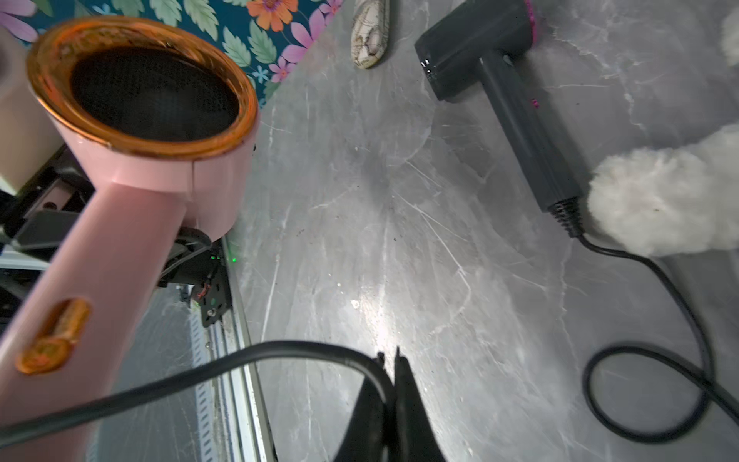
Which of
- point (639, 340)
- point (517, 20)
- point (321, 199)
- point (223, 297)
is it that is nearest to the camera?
point (639, 340)

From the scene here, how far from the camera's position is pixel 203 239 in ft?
0.51

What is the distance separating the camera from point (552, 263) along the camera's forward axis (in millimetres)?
237

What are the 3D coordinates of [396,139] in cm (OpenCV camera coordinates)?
(2.1, -11.2, 36.4)

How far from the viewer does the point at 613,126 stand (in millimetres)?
242

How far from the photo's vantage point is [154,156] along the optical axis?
11.0 cm

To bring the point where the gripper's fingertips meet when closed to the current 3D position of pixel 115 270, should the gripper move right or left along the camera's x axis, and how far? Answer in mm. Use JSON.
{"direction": "left", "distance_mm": 111}

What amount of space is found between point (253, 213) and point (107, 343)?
40.9 centimetres

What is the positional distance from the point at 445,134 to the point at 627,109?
17.1 cm

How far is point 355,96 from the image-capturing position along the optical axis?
428 millimetres

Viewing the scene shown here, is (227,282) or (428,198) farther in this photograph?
(227,282)

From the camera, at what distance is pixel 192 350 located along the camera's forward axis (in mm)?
455

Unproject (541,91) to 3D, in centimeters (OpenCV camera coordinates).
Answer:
(17.4, -13.5, 28.2)

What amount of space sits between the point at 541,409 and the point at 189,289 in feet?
1.91

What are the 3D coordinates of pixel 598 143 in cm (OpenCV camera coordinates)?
(20.4, -7.2, 24.4)

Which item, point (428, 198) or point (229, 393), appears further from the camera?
point (229, 393)

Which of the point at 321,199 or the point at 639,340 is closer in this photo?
the point at 639,340

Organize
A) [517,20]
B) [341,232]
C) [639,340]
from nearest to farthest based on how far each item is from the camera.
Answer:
[639,340], [517,20], [341,232]

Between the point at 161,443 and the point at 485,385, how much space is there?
537 millimetres

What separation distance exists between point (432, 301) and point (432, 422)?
0.347 feet

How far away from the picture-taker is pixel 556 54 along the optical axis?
286mm

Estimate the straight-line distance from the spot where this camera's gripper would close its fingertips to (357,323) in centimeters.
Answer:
23.3

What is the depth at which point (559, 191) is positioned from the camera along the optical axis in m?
0.22

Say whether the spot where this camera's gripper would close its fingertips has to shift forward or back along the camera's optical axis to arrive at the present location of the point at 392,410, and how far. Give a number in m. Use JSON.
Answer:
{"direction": "back", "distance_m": 0.024}

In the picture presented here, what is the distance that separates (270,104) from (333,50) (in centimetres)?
17.7

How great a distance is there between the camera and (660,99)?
23.0cm

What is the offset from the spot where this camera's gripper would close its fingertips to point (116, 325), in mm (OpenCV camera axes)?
(-108, -13, 9)
